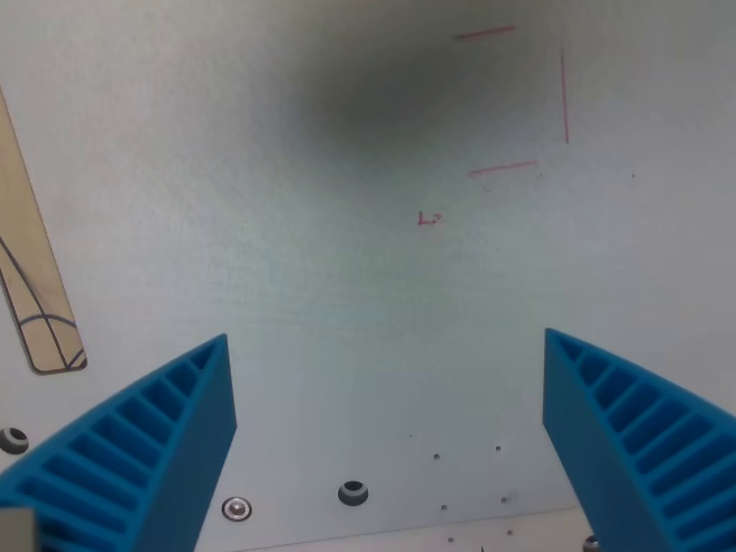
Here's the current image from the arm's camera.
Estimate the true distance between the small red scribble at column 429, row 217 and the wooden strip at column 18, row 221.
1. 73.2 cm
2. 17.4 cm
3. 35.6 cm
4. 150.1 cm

2. 17.4 cm

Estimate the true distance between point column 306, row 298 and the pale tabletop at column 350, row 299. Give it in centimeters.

2.0 cm

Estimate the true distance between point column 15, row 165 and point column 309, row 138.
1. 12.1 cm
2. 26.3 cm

1. 12.1 cm

